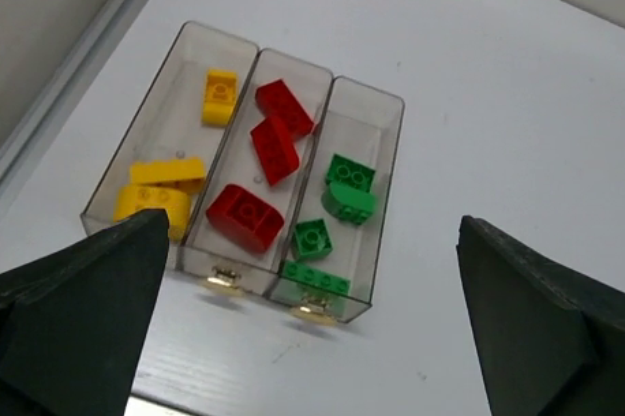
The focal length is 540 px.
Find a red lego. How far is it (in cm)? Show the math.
Pixel: (244, 220)
Opposite edges: (216, 200), (273, 238)
Apparent span = sqrt((273 - 216)^2 + (238 - 200)^2) = 69 px
Real span ≈ 5.9 cm
Depth = focal length * real span / apparent span = 540 * 5.9 / 69 = 46.2 cm
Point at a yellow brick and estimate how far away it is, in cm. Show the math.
Pixel: (135, 197)
Opposite edges: (119, 197), (187, 219)
Apparent span = sqrt((187 - 119)^2 + (219 - 197)^2) = 71 px
Real span ≈ 5.8 cm
Depth = focal length * real span / apparent span = 540 * 5.8 / 71 = 44.1 cm
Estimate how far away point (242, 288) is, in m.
0.45
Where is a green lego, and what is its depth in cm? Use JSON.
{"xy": [311, 242], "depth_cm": 48.8}
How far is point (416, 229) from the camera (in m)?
0.55
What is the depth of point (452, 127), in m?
0.63
